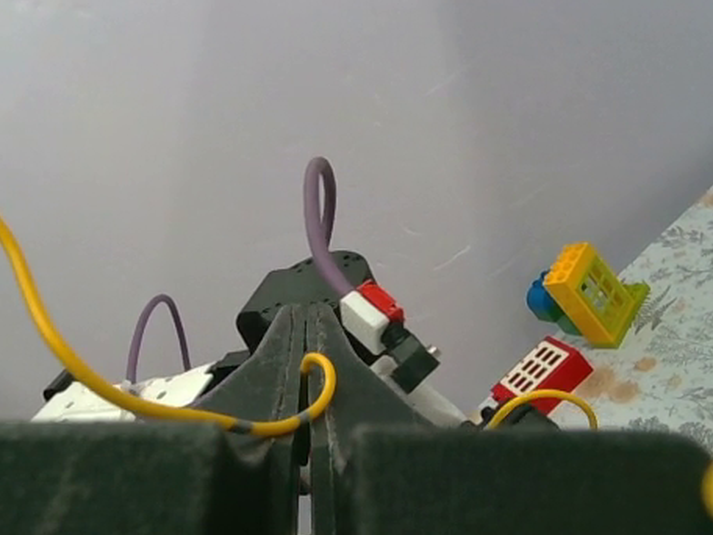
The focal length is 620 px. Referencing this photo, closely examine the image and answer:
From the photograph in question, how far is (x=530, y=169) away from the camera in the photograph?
81.3 cm

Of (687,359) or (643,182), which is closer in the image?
(687,359)

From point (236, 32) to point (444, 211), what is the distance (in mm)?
341

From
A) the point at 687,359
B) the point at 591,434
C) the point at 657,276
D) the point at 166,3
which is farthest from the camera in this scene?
the point at 657,276

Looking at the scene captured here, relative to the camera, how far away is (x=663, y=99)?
820 mm

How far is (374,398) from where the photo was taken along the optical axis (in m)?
0.090

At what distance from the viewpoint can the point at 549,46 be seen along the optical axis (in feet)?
2.551

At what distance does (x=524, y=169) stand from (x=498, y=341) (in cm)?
23.4

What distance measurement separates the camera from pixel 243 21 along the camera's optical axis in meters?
0.704

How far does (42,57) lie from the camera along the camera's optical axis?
664mm

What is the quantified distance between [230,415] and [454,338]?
77.7cm

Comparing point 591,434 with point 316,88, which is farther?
point 316,88

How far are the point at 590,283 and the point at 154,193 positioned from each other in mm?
510

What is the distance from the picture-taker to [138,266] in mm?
733

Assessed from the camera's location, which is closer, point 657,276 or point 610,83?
point 657,276

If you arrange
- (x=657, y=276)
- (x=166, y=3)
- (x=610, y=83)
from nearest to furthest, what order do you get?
(x=166, y=3) < (x=657, y=276) < (x=610, y=83)

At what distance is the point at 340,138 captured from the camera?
75.6 cm

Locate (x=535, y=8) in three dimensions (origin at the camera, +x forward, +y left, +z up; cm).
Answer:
(76.3, -22.1, 32.1)

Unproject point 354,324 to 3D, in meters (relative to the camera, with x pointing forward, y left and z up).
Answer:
(0.276, 0.002, -0.025)

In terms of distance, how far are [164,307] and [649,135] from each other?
0.669 metres

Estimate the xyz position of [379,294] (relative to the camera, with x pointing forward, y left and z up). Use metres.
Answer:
(0.283, -0.010, -0.012)

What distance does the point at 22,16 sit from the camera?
2.135 ft

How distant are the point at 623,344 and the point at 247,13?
0.570 meters
